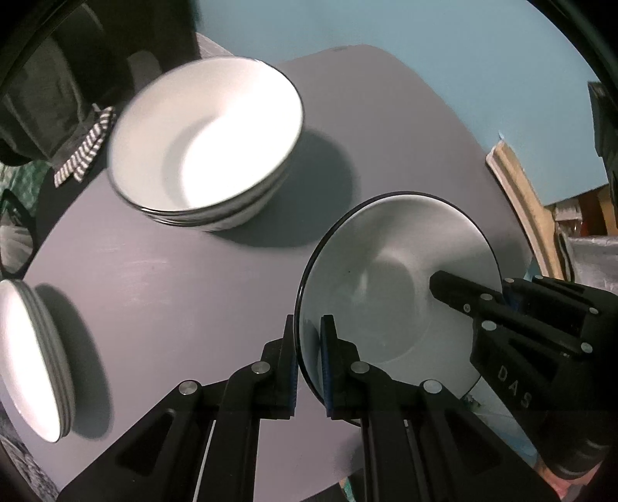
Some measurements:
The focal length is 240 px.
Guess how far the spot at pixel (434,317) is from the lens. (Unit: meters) I'd estimate 0.129 m.
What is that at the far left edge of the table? It's a stack of white dishes, partly cut off by the edge of the picture.
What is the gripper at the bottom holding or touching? The rim of a white bowl
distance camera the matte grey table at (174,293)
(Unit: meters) About 0.158 m.
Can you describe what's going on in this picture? Black robot grippers are working over a grey table with white, dark-rimmed bowls and a stack of white dishes, next to a light blue surface.
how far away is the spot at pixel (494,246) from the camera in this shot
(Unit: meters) Depth: 0.206 m.
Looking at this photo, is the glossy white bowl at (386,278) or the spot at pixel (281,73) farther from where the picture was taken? The glossy white bowl at (386,278).
